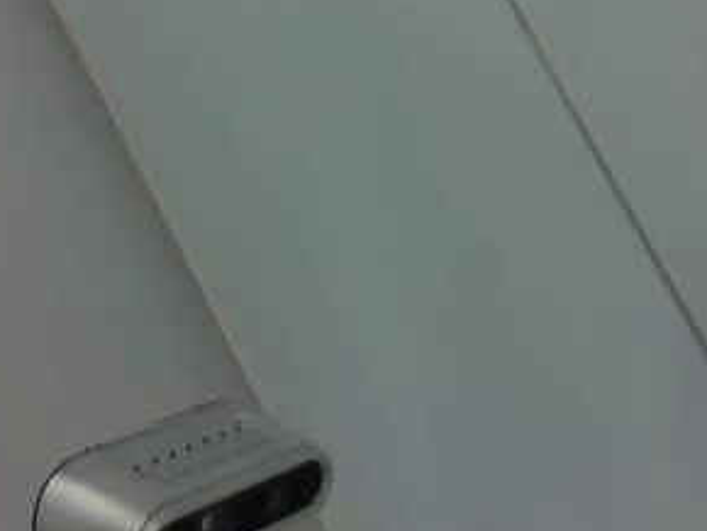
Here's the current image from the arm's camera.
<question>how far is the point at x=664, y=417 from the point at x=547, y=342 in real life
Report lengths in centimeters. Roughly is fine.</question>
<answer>8 centimetres</answer>
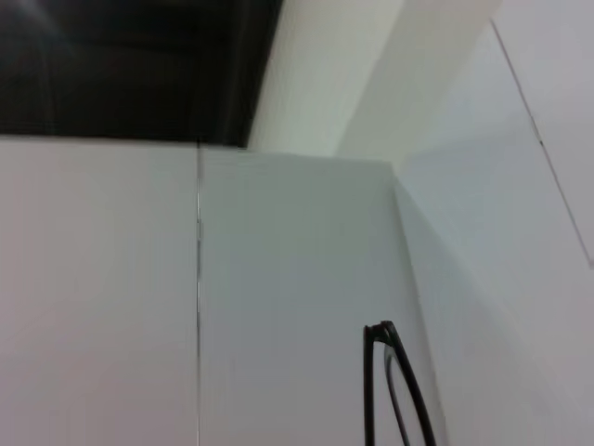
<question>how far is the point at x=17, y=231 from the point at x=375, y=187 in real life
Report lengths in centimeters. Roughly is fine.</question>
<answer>64 centimetres</answer>
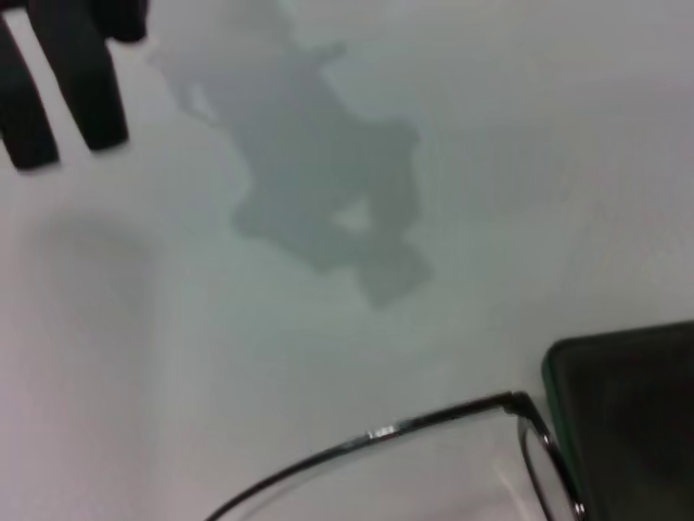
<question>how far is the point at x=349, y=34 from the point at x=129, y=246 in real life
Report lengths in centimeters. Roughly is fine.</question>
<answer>14 centimetres</answer>
